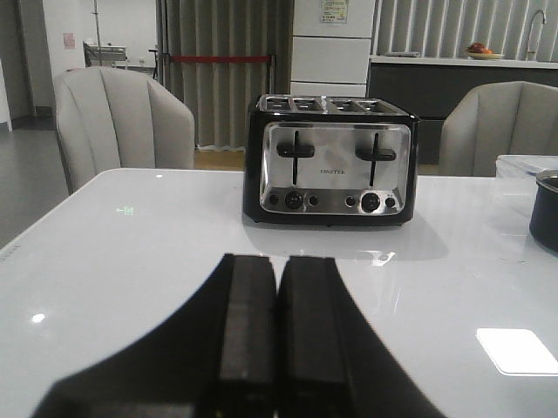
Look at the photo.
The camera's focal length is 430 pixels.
- How far does point 282,229 lie from the point of view of this shot?
- 25.7 inches
- How far does point 246,209 lie from the point of view of this shot?
- 26.0 inches
- How far does point 389,236 lie from the point of view of this shot?
- 25.2 inches
- How far does point 187,187 lie from the point of view of this shot?
- 32.4 inches
- How far does point 398,113 lie from the point of view of this shot?
- 25.1 inches
- How far does point 340,209 lie from the point of view of this shot?
- 25.4 inches
